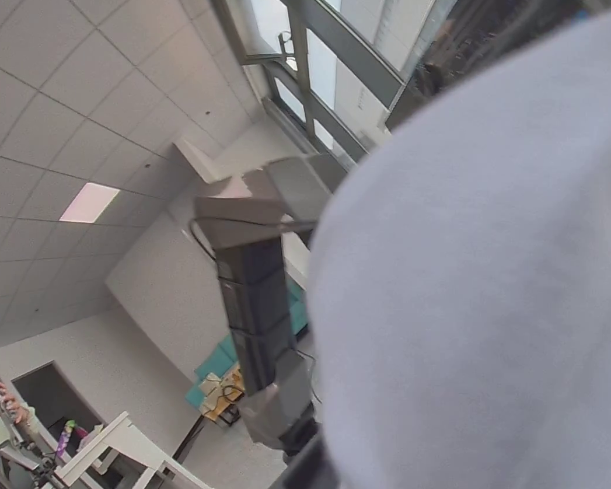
Estimate the distance from the camera to the surface at column 140, row 296.
a: 495 cm b: 234 cm
Answer:
a
Work out whether the surface at column 174, row 80 or the surface at column 136, row 265 is the more distant one.
a: the surface at column 136, row 265 b: the surface at column 174, row 80
Answer:
a
From this vantage point, how far off is the surface at column 168, row 161?
a: 592 cm b: 416 cm
Answer:
b
How much more distant than the surface at column 244, row 28 is the surface at column 164, row 336?
a: 466 cm b: 218 cm
Answer:
b
I'd like the distance from the camera to the surface at column 132, row 286.
a: 238 cm b: 497 cm
Answer:
b
Can you measure the surface at column 174, row 80 to the surface at column 164, row 336?
a: 380 cm b: 235 cm c: 616 cm d: 997 cm
Answer:
a
How far is the surface at column 140, row 296 located from the surface at column 244, row 28?
a: 423 cm b: 1481 cm c: 975 cm d: 642 cm
Answer:
a
what is distance between the surface at column 132, row 286 and the surface at column 136, row 265
a: 61 cm b: 13 cm c: 37 cm d: 22 cm
Answer:
c
